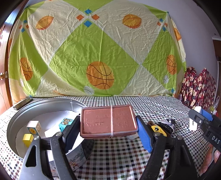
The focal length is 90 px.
[INFO] range the spot at column 69, row 152 to the checked tablecloth at column 117, row 159: 110 mm
[INFO] more distant of the blue bear block at column 66, row 122 / the flat reddish-brown tin box at column 109, row 122: the blue bear block
[INFO] the checked tablecloth at column 117, row 159 z distance from camera: 147 mm
[INFO] distance between the flat reddish-brown tin box at column 109, row 122 and the blue bear block at column 66, row 122: 163 mm
[INFO] the spot at column 130, row 88 to the spot at column 43, row 108 straight line: 482 mm
[INFO] the spot at column 69, row 152 distance to camera: 94 mm
[INFO] 3D distance between the spot at column 176, row 93 and the spot at column 127, row 102: 535 mm
[INFO] depth diff the spot at column 176, row 93 - the spot at column 100, row 137: 485 mm
